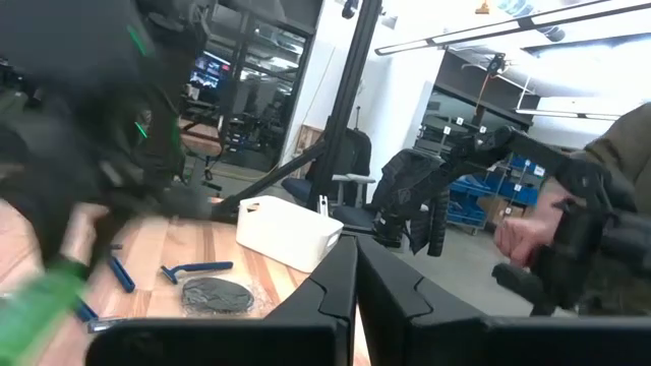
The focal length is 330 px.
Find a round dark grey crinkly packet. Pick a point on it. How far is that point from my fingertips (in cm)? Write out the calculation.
Where the fingertips would meet: at (358, 243), depth: about 11.0 cm
Round dark grey crinkly packet: at (214, 295), depth: about 46.5 cm
Forward = object depth - fingertip depth = 46.5 - 11.0 = 35.5 cm
Right of the fingertips: about -17.1 cm
Down from the fingertips: about 13.6 cm
Straight-line distance = sqrt(forward^2 + right^2 + down^2) = sqrt(35.5^2 + (-17.1)^2 + 13.6^2) = 41.7 cm
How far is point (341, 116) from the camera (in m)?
0.780
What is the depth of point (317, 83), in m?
4.242
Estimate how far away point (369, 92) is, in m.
4.555
